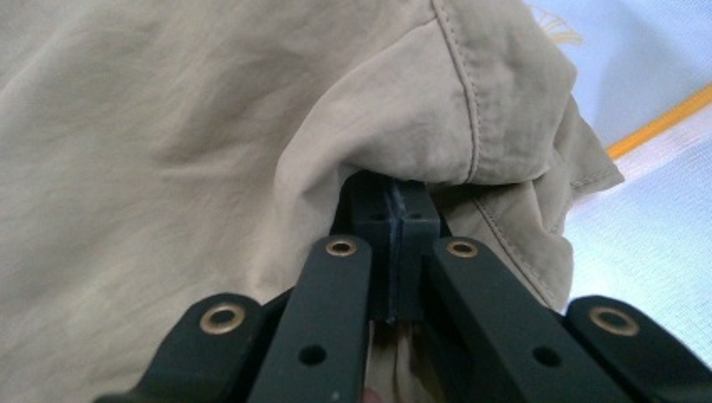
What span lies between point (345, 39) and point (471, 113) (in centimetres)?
4.6

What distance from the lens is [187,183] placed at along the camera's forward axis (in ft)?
0.427

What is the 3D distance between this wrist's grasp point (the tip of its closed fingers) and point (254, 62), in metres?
0.066

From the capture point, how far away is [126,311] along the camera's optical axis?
11.6 cm

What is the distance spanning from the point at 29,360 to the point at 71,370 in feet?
0.047

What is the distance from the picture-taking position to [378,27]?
0.364 feet

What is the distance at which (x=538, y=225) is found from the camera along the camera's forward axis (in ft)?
0.333

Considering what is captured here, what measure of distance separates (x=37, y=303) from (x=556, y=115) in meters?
0.169

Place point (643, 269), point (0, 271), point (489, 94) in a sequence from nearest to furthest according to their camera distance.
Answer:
1. point (489, 94)
2. point (0, 271)
3. point (643, 269)

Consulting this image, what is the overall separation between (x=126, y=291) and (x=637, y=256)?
186 mm

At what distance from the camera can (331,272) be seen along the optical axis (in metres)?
0.068

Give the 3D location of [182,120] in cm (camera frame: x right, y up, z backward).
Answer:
(-6.1, 2.9, -12.8)

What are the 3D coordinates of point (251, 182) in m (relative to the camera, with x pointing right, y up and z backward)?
(-0.037, 0.007, -0.127)

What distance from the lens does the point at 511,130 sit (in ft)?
0.318

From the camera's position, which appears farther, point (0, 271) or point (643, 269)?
point (643, 269)

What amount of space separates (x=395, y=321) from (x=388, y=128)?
46 mm

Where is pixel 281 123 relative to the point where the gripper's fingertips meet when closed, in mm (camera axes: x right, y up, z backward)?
(-35, 29, -13)

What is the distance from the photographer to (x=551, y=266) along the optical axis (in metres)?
0.100

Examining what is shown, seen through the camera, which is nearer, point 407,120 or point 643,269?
point 407,120

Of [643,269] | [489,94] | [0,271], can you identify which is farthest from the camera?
[643,269]

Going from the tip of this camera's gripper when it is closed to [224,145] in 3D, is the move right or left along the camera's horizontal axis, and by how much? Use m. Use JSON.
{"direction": "left", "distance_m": 0.057}

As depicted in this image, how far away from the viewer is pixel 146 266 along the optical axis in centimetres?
12.2

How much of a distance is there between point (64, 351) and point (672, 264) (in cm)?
21.5

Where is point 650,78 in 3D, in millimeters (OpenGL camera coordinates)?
(131, 55, -161)

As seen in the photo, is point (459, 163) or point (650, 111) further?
point (650, 111)

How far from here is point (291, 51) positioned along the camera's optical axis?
0.119m

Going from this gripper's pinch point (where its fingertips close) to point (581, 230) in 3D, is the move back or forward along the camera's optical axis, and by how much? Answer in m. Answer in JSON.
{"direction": "forward", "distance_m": 0.030}
